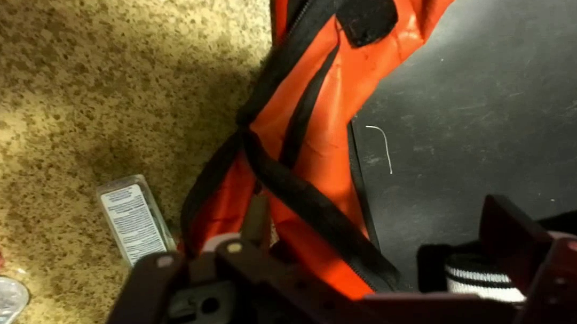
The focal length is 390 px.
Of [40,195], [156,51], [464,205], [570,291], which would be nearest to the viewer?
[570,291]

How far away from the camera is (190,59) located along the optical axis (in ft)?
0.97

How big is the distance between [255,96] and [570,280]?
0.18m

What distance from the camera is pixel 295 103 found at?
0.26 m

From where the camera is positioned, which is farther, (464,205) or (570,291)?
(464,205)

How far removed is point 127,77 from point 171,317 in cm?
24.0

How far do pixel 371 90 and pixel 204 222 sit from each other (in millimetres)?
159

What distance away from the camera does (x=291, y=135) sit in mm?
265

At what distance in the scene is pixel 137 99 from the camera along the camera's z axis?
0.982ft

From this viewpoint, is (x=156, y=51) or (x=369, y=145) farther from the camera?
(x=369, y=145)

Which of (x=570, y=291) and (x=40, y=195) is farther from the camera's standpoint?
(x=40, y=195)

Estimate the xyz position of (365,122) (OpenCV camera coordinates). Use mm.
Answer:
(61, -31, 308)

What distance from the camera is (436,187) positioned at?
0.33 meters

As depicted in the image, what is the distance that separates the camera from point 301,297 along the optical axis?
0.283 ft

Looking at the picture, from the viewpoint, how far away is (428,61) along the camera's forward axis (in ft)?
0.97

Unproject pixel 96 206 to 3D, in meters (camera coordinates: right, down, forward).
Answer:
(-0.153, 0.036, 0.319)

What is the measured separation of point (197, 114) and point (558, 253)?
25.3 centimetres

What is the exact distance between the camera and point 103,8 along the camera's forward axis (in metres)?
0.28

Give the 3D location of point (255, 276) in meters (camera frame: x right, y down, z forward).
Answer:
(-0.008, 0.029, 0.098)

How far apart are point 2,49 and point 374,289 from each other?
0.30 metres

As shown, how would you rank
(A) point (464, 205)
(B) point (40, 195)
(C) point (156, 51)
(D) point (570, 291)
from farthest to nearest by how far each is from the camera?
(A) point (464, 205)
(B) point (40, 195)
(C) point (156, 51)
(D) point (570, 291)

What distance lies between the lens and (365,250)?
239mm

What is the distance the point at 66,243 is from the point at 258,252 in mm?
275
